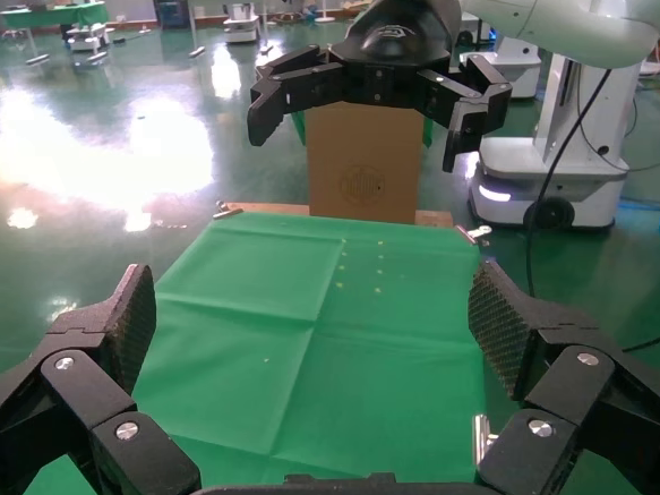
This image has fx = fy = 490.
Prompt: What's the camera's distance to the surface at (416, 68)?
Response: 316 millimetres

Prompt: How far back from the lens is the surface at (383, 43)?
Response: 318 millimetres

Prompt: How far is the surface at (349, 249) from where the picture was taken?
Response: 1060 millimetres

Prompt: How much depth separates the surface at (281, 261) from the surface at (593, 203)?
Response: 1170 millimetres

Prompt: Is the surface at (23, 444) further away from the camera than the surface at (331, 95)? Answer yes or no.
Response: no

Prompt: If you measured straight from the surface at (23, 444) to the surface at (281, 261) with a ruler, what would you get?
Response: 924 millimetres

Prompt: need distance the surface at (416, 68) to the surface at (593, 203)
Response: 2143 millimetres

